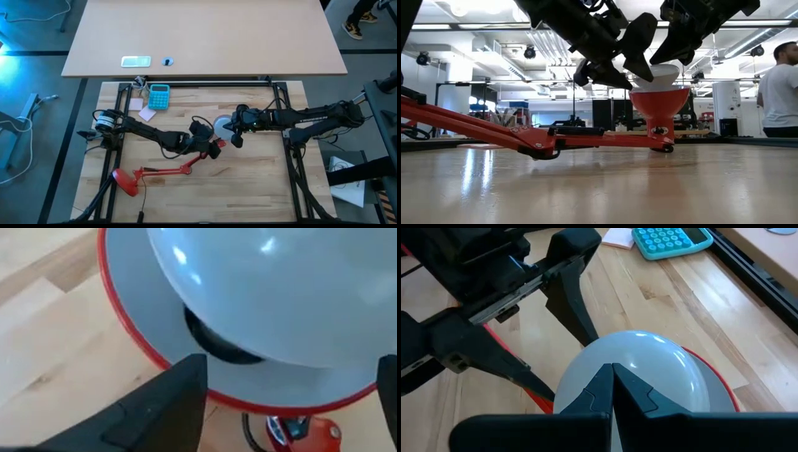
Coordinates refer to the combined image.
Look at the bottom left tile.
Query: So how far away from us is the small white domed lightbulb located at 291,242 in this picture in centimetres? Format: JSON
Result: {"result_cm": 9.1}
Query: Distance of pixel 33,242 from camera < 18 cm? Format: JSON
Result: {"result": false}
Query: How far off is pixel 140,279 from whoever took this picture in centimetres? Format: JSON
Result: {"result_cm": 14.3}
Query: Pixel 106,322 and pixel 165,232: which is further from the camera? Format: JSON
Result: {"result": "pixel 106,322"}
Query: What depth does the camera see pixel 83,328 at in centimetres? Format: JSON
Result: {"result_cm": 27.7}
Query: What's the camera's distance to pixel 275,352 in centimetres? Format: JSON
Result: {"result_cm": 9.4}
